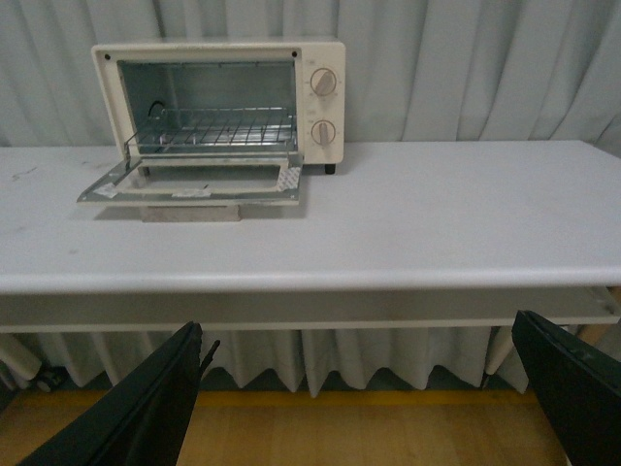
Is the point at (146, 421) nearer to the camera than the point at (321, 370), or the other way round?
The point at (146, 421)
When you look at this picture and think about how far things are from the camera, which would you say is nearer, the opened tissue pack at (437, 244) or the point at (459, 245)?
Can't see any opened tissue pack
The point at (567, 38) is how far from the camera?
Around 69.0 cm
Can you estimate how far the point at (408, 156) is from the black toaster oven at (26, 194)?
No black toaster oven visible
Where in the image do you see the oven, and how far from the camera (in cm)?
(325, 108), 58.6 cm
